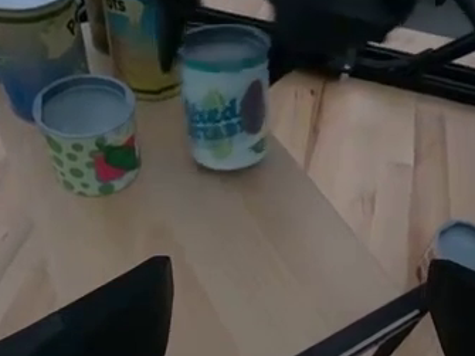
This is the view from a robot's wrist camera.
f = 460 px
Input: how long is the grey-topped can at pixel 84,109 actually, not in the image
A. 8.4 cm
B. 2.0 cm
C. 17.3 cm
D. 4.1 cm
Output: A
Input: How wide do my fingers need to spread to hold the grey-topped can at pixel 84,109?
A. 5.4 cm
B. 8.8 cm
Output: A
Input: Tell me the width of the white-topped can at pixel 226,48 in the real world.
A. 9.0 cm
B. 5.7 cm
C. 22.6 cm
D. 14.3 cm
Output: B
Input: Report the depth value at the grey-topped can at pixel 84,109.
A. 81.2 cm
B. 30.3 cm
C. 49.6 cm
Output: B
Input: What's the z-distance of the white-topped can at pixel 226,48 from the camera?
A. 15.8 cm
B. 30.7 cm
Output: B
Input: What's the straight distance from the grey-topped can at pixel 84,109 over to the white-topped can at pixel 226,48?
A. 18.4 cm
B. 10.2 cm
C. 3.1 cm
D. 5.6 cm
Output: B
